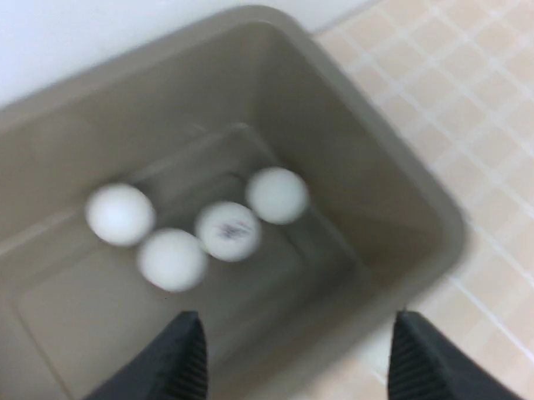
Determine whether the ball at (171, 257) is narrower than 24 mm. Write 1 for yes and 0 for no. 0
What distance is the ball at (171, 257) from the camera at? It's about 12.9 in away.
